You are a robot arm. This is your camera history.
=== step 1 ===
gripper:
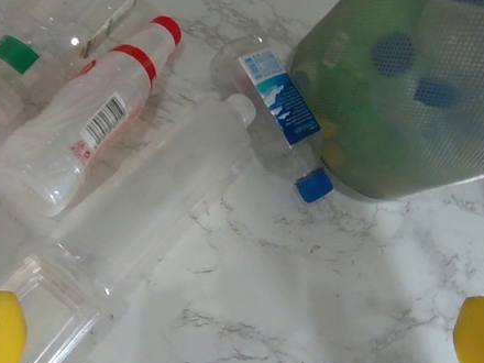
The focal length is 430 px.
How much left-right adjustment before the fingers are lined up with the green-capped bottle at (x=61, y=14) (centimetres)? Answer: 13.1 centimeters to the left
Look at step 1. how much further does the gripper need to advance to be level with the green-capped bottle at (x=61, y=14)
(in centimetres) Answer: approximately 25.8 centimeters
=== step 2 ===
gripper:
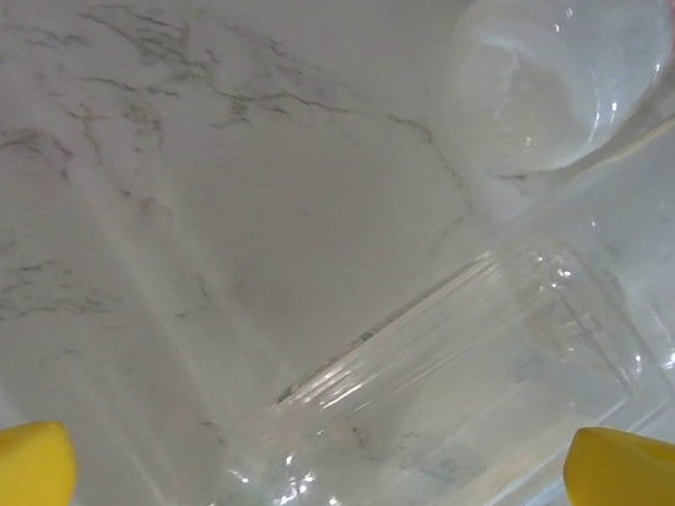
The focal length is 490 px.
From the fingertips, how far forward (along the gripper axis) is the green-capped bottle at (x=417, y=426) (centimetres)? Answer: approximately 6.0 centimeters
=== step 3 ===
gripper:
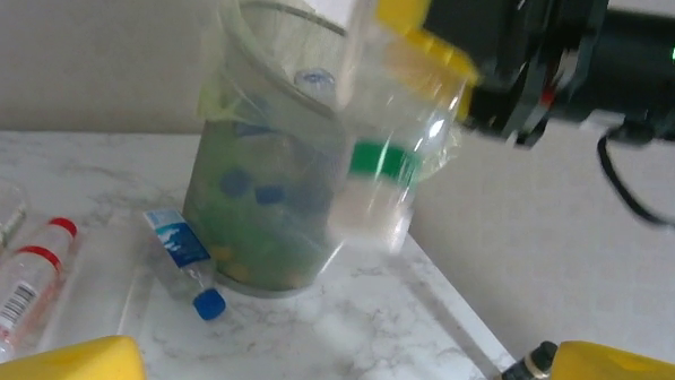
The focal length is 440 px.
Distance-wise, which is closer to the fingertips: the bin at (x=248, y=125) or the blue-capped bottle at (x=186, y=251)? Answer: the bin
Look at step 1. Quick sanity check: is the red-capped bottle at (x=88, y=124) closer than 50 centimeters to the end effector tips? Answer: yes
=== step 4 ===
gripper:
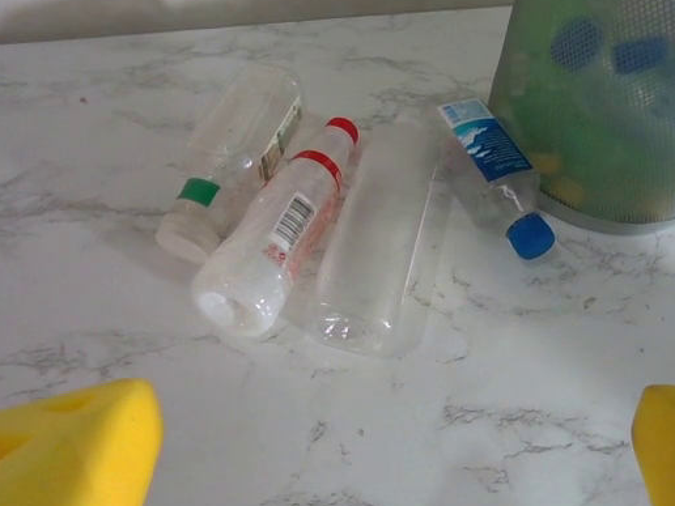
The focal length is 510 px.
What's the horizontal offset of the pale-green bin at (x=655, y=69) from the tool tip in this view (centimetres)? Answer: 15.8 centimeters to the right
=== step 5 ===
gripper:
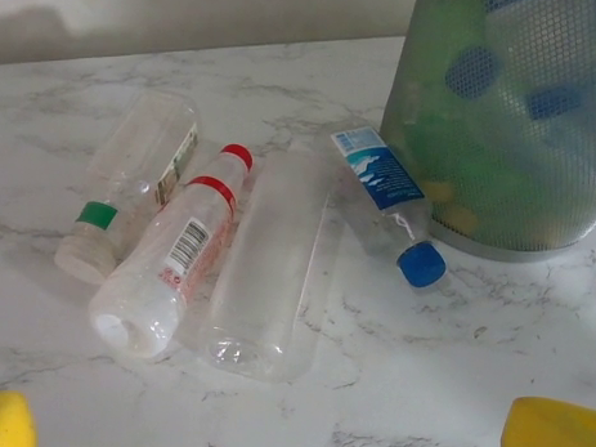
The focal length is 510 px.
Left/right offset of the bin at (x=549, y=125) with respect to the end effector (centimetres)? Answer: 17.9 centimeters to the right
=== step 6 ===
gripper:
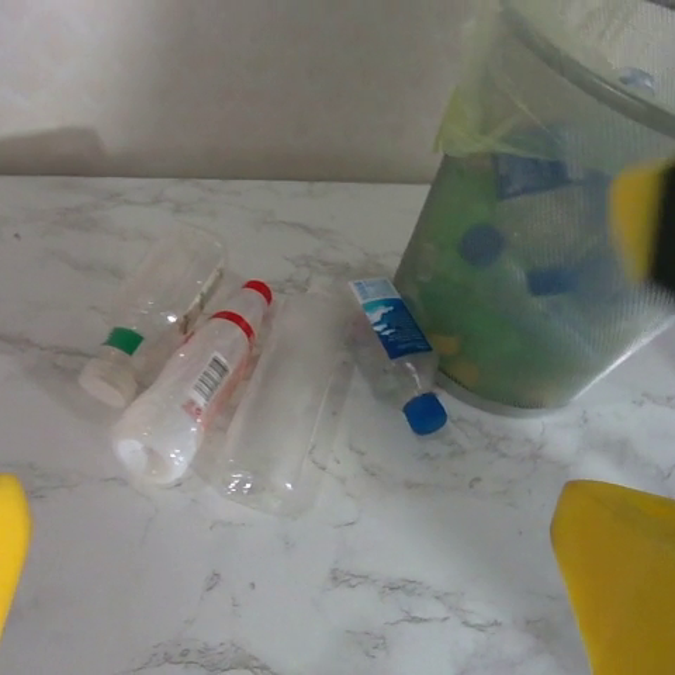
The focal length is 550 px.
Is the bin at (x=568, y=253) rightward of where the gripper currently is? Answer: yes
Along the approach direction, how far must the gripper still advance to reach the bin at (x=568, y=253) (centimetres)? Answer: approximately 27.6 centimeters
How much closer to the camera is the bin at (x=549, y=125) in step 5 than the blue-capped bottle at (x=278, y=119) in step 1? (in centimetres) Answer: 5.6 centimeters
